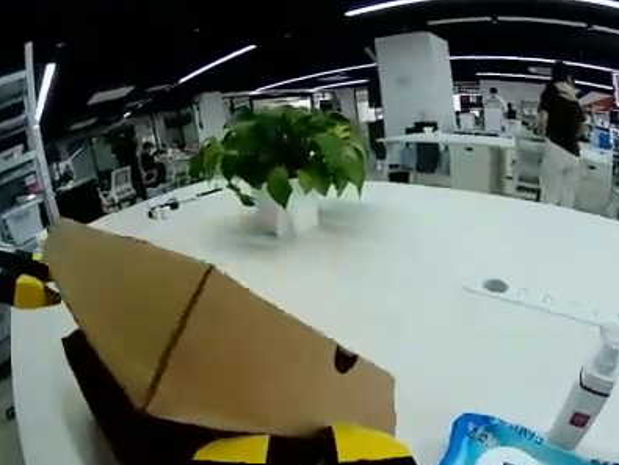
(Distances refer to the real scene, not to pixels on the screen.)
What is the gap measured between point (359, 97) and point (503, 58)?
3.007 meters

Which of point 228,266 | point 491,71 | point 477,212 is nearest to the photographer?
point 228,266

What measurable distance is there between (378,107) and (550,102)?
4.143m

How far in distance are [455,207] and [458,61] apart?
6.384 meters

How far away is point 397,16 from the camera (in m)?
4.300

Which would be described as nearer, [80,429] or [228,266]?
[80,429]

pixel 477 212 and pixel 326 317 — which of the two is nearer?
pixel 326 317

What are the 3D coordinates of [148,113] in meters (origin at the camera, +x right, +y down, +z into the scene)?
(-3.282, -2.591, 5.994)

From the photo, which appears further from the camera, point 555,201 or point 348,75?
point 348,75

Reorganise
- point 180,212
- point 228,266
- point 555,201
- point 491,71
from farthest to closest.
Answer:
point 491,71 > point 555,201 > point 180,212 > point 228,266

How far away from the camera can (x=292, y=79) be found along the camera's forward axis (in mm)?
6196

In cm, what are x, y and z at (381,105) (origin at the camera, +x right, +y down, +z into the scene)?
(125.3, -226.2, 543.4)

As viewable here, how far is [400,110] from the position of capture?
5210 mm

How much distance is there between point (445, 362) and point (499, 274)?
229 millimetres

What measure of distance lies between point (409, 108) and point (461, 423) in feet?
18.432

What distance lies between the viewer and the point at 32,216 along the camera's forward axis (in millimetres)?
1594

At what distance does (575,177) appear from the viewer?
76.58 inches

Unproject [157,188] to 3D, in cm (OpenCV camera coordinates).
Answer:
(-261.4, -83.2, 529.7)

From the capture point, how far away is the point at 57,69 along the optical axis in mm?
3408

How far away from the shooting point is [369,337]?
14.17 inches

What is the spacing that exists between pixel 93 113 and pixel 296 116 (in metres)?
6.838

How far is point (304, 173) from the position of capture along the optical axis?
61.7cm

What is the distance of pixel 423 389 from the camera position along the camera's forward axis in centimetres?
27.3
